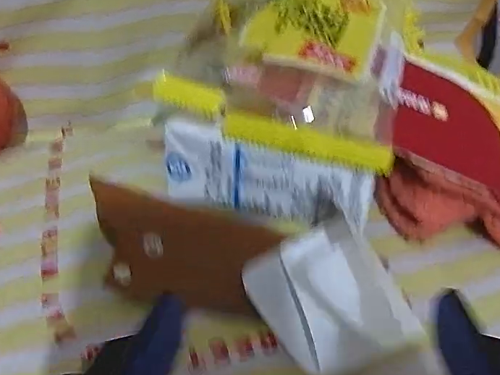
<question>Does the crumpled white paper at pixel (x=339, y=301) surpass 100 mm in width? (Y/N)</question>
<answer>N</answer>
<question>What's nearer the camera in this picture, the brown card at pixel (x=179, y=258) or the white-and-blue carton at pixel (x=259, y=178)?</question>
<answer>the brown card</answer>
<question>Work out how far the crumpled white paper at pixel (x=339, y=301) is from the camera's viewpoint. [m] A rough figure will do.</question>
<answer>0.17 m</answer>
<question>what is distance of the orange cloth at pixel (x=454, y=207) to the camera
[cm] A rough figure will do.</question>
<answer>22 cm</answer>
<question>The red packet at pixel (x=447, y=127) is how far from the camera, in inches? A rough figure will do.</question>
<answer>9 in</answer>
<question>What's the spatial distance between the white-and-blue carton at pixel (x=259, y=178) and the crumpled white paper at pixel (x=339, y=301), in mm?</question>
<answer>74 mm</answer>
